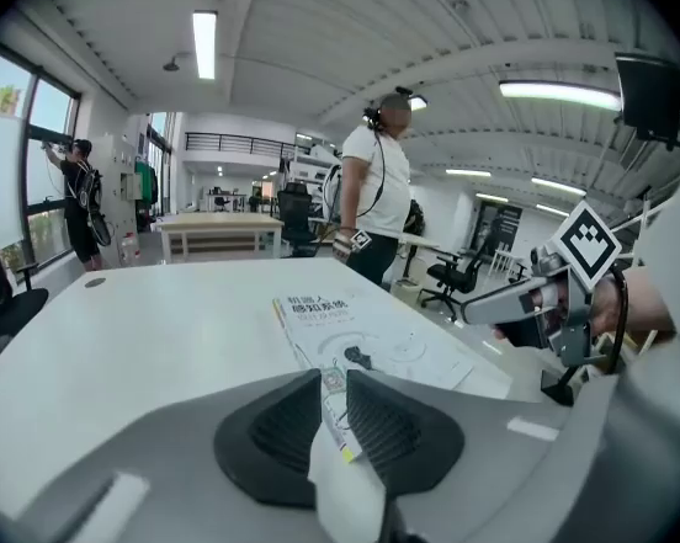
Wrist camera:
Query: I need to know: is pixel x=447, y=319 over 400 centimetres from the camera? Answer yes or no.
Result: no
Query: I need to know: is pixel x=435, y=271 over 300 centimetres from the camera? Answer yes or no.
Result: no
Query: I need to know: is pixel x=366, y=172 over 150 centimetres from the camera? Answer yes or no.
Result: no
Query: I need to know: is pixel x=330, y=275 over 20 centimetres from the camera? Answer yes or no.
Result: yes
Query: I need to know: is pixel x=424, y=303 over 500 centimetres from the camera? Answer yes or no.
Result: no
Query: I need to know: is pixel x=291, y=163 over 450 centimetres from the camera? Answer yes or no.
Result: no
